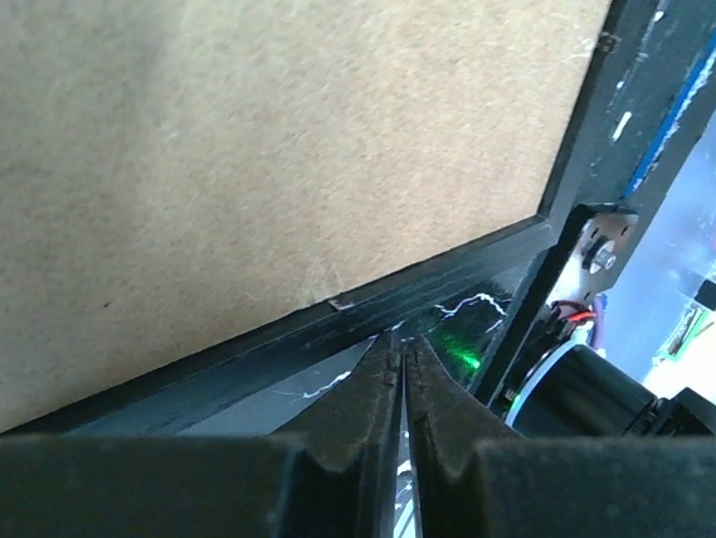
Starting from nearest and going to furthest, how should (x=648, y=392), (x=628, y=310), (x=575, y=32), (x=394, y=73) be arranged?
1. (x=394, y=73)
2. (x=575, y=32)
3. (x=648, y=392)
4. (x=628, y=310)

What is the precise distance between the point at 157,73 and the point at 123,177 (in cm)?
1.6

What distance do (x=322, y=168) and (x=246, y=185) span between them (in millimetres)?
18

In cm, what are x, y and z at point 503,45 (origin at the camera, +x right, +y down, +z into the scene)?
(3.6, -5.5, 13.2)

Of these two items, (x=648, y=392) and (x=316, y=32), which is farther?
(x=648, y=392)

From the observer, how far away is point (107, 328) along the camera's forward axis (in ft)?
0.319

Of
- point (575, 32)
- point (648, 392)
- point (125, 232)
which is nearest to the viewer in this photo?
point (125, 232)

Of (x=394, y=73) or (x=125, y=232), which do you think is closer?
(x=125, y=232)

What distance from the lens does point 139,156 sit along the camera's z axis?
0.084m

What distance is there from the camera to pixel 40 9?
0.217 feet

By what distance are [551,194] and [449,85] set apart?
83 mm

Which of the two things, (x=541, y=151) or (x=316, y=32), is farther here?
(x=541, y=151)

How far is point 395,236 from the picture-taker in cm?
14.5

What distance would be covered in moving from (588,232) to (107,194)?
224 mm

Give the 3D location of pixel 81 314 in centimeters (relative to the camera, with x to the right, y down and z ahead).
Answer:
(-4.5, 0.7, 9.2)

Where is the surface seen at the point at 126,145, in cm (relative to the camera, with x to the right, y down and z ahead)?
(-3.3, -1.8, 8.2)

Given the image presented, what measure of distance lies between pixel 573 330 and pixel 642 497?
0.898ft

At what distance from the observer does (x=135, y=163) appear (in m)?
0.084

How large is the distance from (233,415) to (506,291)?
5.17 inches

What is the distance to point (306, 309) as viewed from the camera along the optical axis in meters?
0.135

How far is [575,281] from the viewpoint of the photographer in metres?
0.276

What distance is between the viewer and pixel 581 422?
24.3 centimetres

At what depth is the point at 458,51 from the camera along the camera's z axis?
12.3cm
